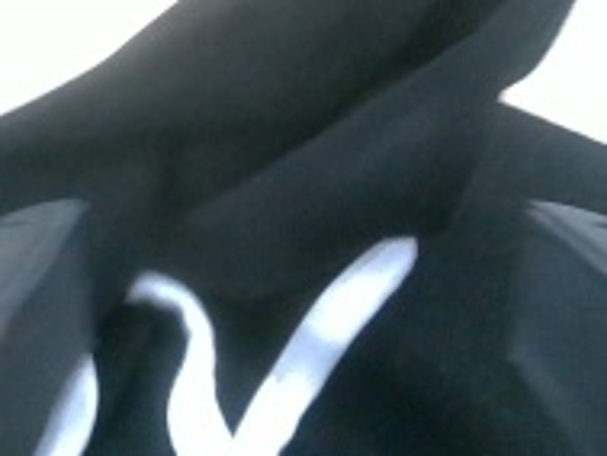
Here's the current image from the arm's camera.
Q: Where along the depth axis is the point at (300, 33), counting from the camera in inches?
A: 6.9 inches.
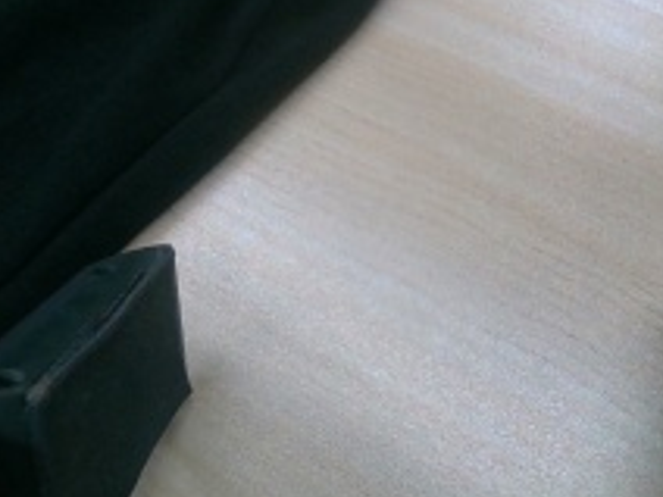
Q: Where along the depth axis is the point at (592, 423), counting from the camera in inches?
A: 4.2 inches.
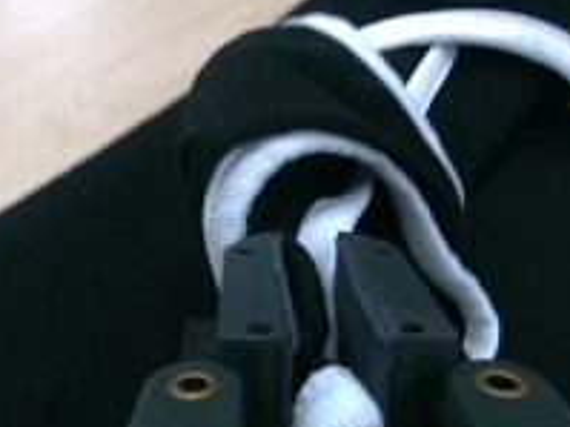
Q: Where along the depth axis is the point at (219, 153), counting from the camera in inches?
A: 5.0 inches.
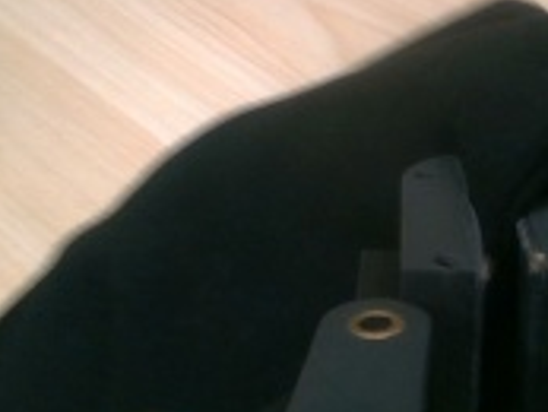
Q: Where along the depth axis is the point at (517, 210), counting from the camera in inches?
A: 3.5 inches.
